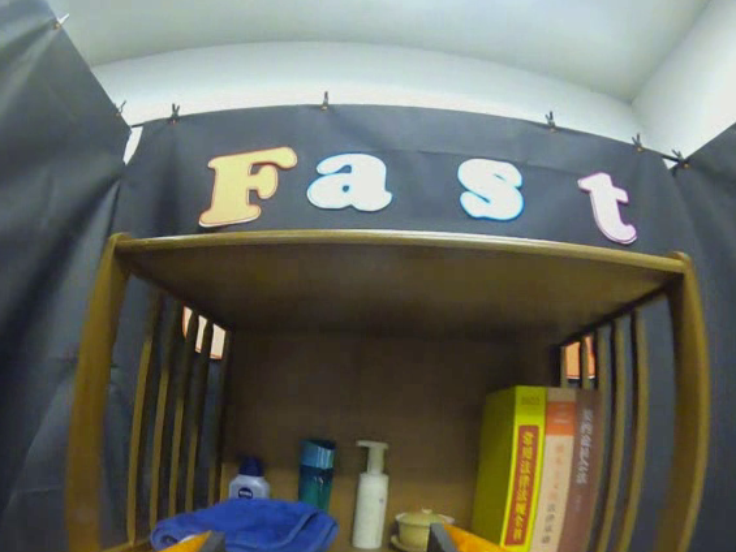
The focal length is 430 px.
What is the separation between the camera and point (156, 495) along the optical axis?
0.43 m

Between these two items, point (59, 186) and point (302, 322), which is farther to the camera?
point (59, 186)

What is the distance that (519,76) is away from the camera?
6.164ft

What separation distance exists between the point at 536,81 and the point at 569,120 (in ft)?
1.12

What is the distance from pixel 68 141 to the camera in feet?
3.98

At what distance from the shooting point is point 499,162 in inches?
59.55

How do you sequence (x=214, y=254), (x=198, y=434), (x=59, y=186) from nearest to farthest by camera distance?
(x=214, y=254) → (x=198, y=434) → (x=59, y=186)

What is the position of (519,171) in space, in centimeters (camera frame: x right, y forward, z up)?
(55.9, 149.6, 47.3)

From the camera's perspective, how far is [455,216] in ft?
4.58

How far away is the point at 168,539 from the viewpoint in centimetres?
37.0

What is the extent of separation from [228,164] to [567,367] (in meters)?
1.45

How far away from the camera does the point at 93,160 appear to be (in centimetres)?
137.1

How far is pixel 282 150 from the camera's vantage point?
159.3cm

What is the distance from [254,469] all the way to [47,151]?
53.09 inches

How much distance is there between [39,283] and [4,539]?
829 mm

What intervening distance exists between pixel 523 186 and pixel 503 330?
3.418ft

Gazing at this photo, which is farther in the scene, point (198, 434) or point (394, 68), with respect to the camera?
point (394, 68)

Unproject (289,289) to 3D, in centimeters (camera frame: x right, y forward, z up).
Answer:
(-9.5, 51.6, -1.8)

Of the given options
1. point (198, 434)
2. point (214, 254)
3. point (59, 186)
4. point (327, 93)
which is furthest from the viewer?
point (327, 93)

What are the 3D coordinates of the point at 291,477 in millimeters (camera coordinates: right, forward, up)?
(-120, 595, -361)

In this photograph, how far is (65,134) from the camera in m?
1.20

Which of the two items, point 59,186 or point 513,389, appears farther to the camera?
point 59,186

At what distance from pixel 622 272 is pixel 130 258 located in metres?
0.53
